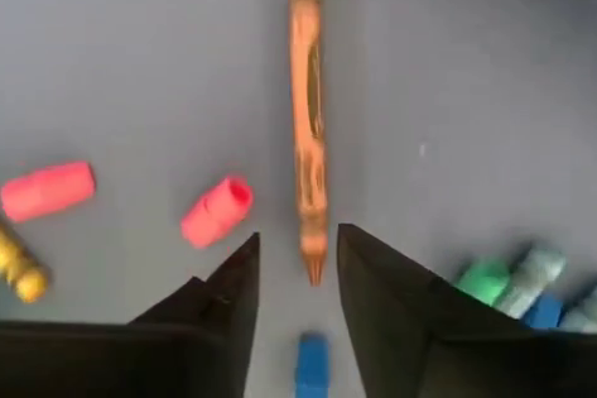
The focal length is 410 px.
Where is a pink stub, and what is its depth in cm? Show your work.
Location: (220, 209)
Endpoints: (188, 239), (247, 185)
Size in the image = √((247 - 188)² + (239 - 185)²) = 80 px
True size ≈ 2.4 cm
Distance = focal length · true size / size in the image = 410 · 2.4 / 80 = 12.3 cm
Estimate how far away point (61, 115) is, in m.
0.12
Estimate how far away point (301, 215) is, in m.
0.12
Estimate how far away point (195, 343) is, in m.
0.04
